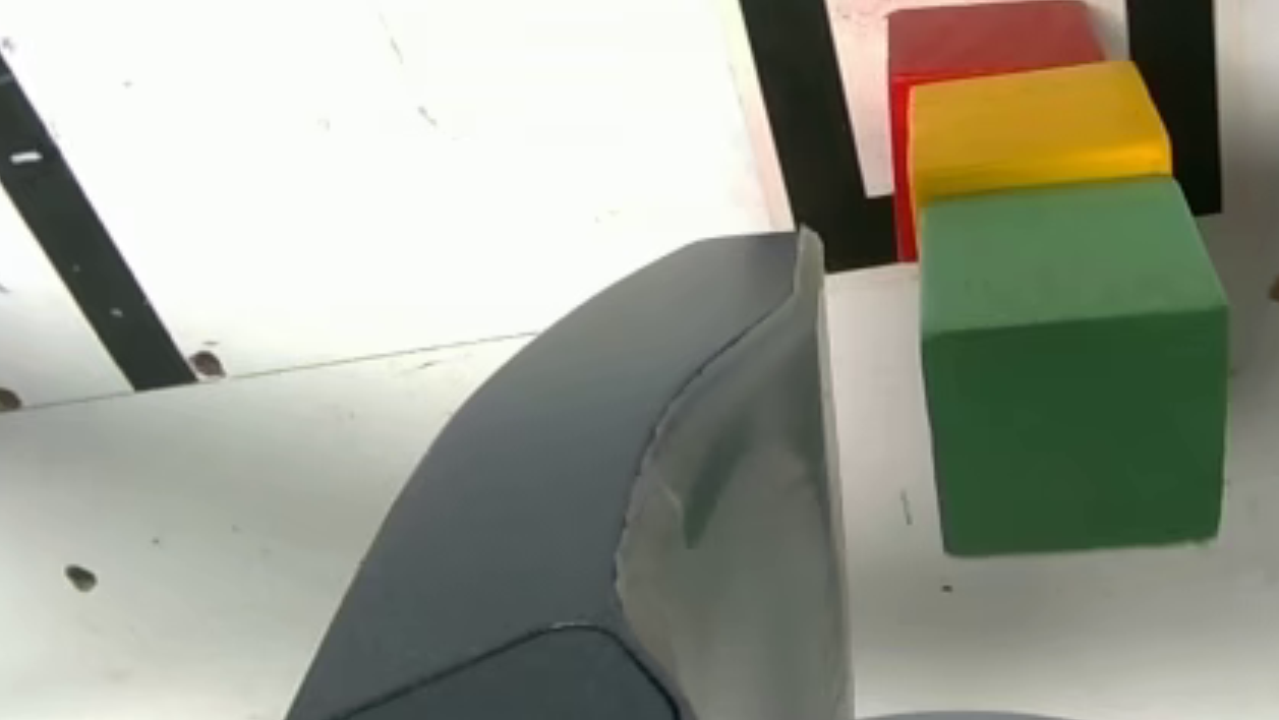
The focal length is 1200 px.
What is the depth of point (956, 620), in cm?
34.8
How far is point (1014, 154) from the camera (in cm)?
18.2
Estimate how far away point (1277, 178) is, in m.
0.27
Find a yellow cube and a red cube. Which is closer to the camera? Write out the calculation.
Yellow cube: pixel (1045, 126), depth ≈ 19.0 cm
Red cube: pixel (963, 41), depth ≈ 23.2 cm
Comparison: 19.0 < 23.2
Closer to the camera: yellow cube
